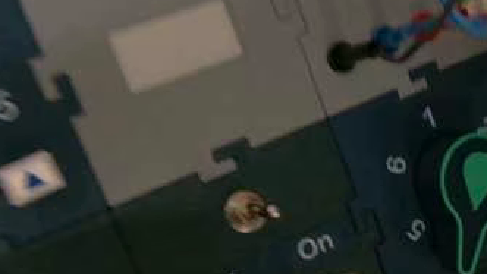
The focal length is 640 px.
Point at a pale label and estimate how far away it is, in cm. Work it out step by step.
Position in the image: (176, 46)
Edges: (119, 64), (233, 25)
Span in the image = √((233 - 119)² + (64 - 25)²) = 120 px
True span ≈ 4.8 cm
Depth = focal length × true span / span in the image = 640 × 4.8 / 120 = 25.6 cm
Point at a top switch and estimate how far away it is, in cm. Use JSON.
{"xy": [248, 211], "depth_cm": 26.5}
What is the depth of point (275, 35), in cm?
26.7
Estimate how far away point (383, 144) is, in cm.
28.8
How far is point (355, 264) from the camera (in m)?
0.29
